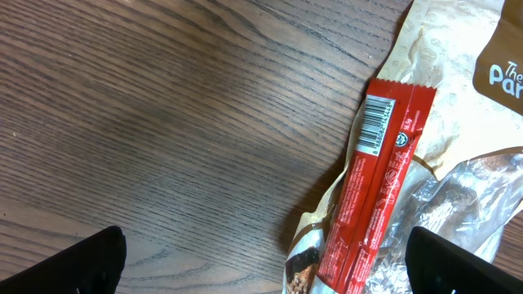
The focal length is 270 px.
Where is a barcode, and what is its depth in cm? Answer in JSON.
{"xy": [378, 105], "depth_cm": 14.8}
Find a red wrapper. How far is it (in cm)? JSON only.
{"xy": [398, 103], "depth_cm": 14.4}
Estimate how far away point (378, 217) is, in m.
0.15
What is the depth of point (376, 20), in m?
0.15
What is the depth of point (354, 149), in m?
0.16
